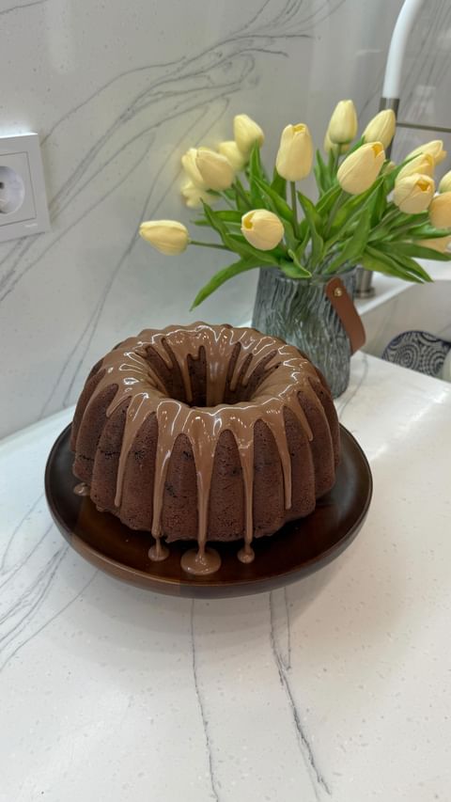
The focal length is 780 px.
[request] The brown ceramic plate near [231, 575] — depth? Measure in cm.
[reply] 65.5 centimetres from the camera.
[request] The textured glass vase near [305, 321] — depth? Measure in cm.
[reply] 94.1 centimetres from the camera.
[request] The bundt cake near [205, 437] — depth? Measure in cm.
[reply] 64.8 centimetres from the camera.
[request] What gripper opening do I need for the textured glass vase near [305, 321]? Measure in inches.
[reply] I'd say 4.4 inches.
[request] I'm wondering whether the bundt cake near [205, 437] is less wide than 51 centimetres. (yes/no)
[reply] Yes.
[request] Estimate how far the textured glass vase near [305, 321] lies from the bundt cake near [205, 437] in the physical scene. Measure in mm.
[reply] I'd say 339 millimetres.
